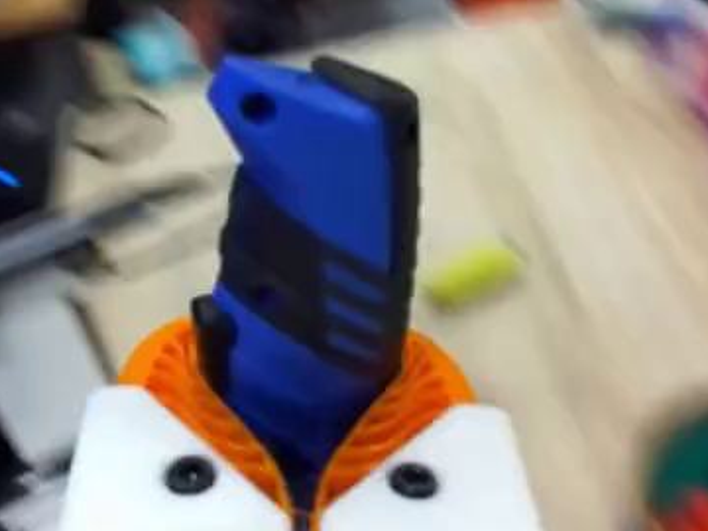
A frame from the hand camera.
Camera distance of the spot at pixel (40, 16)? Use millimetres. 1201 mm.
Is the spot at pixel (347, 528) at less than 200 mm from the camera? Yes.
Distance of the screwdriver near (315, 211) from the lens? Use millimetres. 157 mm.
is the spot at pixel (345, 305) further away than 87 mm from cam Yes.
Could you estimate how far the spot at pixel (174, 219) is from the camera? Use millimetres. 746 mm.
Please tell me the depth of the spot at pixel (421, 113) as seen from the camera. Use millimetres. 818 mm.
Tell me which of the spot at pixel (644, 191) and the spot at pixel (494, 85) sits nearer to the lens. The spot at pixel (644, 191).
